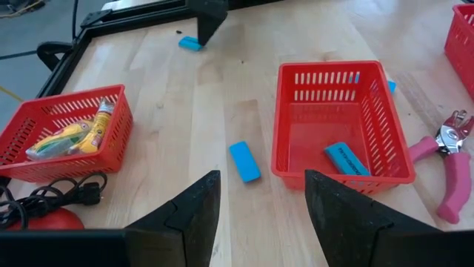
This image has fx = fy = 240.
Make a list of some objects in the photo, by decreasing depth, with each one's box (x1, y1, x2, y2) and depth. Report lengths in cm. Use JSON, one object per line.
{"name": "red plastic basket", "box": [0, 85, 133, 182], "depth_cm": 33.7}
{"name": "red plastic basket", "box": [272, 62, 415, 194], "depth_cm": 31.6}
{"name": "yellow snack packet", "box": [26, 120, 93, 160], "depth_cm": 28.3}
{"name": "blue rectangular block", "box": [230, 142, 261, 182], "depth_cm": 27.7}
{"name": "yellow snack packet", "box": [68, 99, 115, 154], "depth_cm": 27.3}
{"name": "blue rectangular block", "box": [324, 142, 370, 176], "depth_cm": 25.8}
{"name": "pink handled pliers", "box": [409, 110, 474, 224], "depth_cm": 24.7}
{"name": "black cable", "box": [0, 172, 107, 229], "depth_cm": 24.3}

